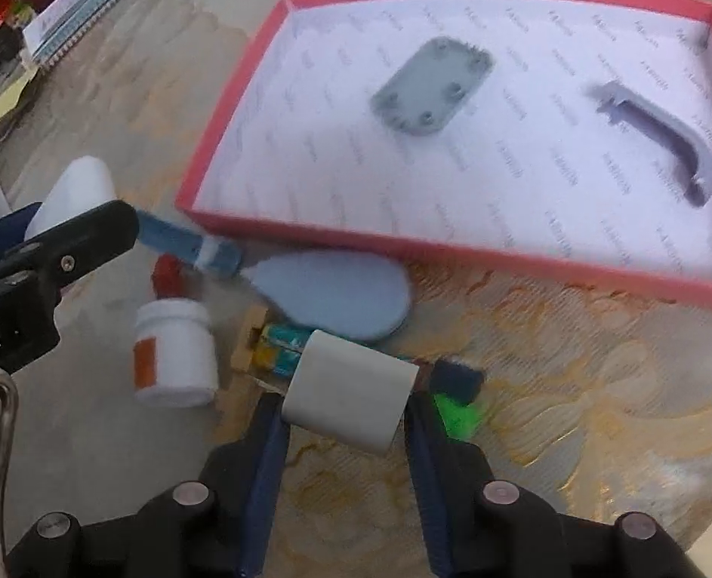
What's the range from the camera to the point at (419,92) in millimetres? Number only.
231
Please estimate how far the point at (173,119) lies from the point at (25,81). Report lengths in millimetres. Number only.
290
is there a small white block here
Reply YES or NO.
YES
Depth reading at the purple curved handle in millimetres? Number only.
180
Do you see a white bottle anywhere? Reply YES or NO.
YES
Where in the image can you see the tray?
(229,135)
